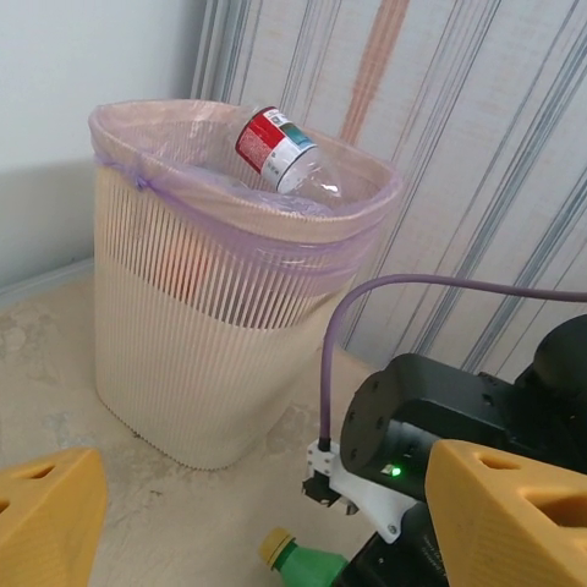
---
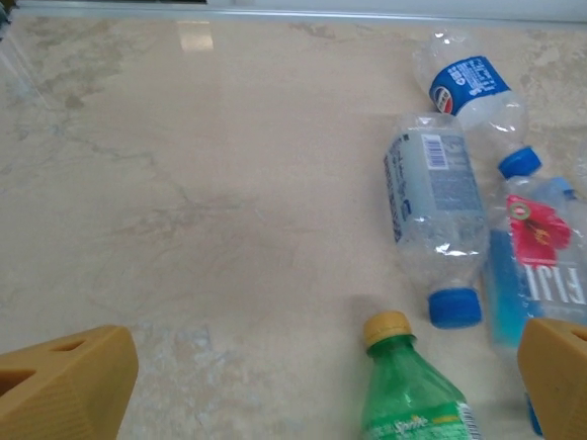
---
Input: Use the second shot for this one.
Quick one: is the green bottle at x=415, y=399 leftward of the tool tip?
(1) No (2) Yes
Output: (1)
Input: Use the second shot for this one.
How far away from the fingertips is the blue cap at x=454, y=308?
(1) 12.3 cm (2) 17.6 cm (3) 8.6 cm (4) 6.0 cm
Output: (2)
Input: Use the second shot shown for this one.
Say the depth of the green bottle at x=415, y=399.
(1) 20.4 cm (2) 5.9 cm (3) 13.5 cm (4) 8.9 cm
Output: (1)
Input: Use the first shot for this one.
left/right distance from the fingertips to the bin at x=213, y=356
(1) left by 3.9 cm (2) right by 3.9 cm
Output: (1)
